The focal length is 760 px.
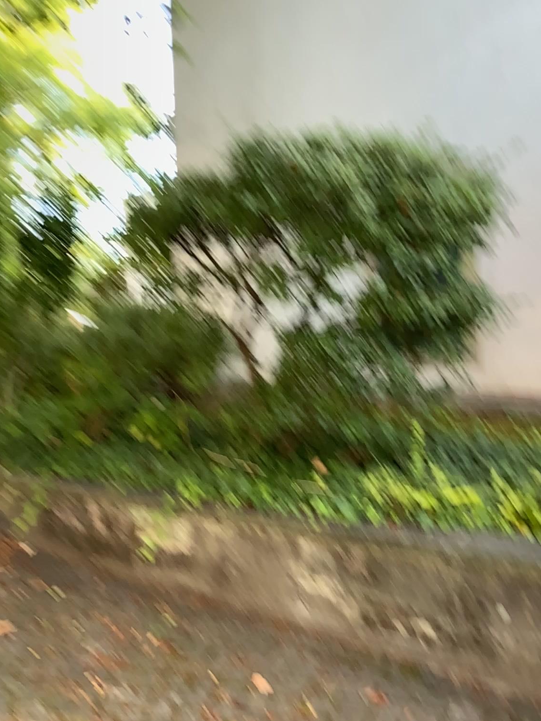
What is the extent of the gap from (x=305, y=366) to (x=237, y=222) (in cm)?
69

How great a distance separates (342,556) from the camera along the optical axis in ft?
9.30

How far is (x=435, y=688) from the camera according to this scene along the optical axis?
2.48 metres

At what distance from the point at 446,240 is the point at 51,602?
2267 millimetres

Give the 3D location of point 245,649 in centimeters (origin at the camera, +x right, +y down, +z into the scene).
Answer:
(-10, 109, 283)

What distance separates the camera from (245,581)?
3.16 m

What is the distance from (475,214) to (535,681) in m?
1.65

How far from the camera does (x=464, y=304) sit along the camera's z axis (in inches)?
113

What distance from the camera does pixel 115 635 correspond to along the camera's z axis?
118 inches

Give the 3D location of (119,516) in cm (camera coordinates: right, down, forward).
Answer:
(-75, 78, 378)

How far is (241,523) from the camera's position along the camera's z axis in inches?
127

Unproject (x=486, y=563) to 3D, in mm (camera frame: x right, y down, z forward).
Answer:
(687, 648, 2422)

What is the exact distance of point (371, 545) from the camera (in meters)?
2.75

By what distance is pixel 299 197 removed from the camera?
3015 millimetres

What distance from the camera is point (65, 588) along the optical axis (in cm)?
349
